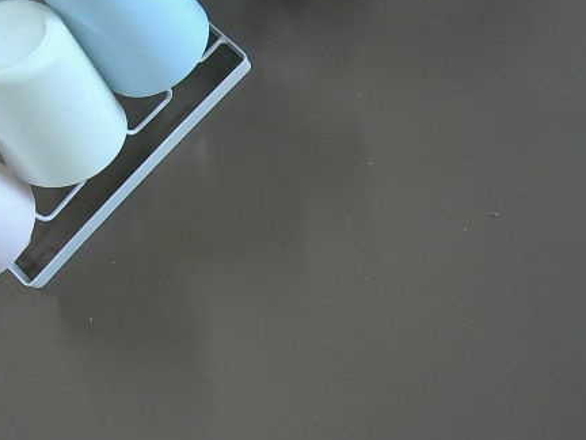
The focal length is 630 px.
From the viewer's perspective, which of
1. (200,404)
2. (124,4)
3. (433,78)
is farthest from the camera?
(433,78)

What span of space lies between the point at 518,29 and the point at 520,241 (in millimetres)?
138

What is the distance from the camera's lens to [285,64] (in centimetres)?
42.0

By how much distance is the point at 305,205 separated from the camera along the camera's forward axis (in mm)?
395

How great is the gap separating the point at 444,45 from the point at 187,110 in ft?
0.561

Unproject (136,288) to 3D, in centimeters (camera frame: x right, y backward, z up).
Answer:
(-9.9, -40.0, -4.3)

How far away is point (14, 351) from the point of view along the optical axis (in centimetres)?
40.5

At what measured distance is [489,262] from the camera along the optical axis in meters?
0.368

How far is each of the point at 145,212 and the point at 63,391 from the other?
0.403 feet

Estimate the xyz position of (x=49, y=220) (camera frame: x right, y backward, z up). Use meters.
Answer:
(-0.158, -0.415, -0.001)

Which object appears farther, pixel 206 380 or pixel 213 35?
pixel 213 35

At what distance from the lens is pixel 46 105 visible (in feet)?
0.991

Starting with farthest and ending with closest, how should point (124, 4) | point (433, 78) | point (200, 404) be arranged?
point (433, 78) → point (200, 404) → point (124, 4)

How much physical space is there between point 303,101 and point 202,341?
16.5 centimetres

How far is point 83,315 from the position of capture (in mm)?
402

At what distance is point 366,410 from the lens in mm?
358

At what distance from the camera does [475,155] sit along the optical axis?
38.5 cm

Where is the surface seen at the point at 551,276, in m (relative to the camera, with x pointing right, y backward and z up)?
(0.149, -0.360, -0.033)

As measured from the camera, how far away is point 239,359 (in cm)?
37.8

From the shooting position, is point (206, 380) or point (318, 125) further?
point (318, 125)

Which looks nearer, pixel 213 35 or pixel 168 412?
pixel 168 412

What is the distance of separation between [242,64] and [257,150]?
5.8 centimetres

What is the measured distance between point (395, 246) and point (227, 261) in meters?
0.105
